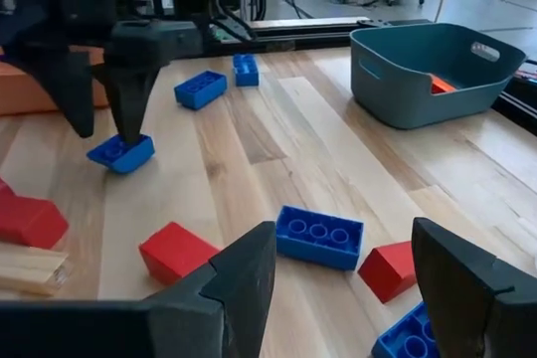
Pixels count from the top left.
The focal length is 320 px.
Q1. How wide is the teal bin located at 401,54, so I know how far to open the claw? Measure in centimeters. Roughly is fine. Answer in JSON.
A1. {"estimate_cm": 21}

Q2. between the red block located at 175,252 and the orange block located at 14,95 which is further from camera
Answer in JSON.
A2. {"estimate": "orange block"}

